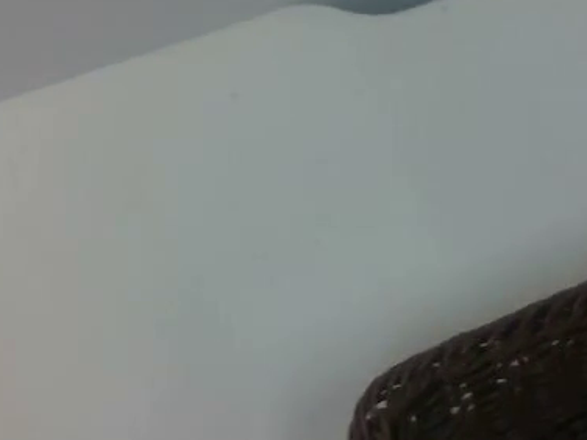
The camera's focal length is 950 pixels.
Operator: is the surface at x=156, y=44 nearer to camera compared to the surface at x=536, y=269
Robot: no
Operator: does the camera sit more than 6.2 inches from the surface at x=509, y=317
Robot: yes
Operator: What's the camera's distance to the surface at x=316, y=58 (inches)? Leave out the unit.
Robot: 20.3
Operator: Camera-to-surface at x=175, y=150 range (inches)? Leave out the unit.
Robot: 19.4
